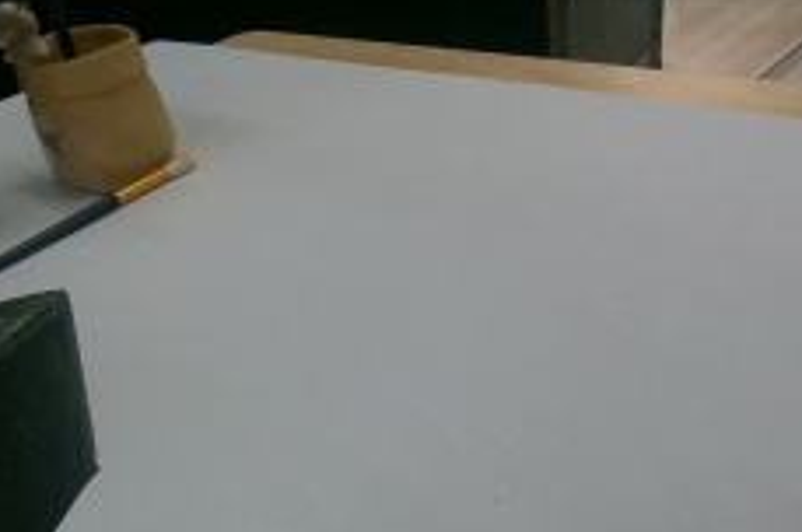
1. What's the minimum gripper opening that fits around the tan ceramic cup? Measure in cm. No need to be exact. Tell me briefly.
Around 7 cm across.
